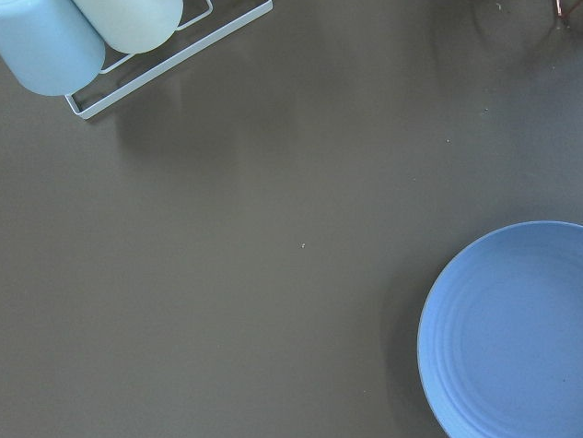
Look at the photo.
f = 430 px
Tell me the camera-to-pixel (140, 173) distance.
43 cm.
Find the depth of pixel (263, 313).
40 cm.
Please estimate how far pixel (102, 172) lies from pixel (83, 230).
6 cm.
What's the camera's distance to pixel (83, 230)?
42 cm.
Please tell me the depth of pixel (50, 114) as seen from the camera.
44 cm.
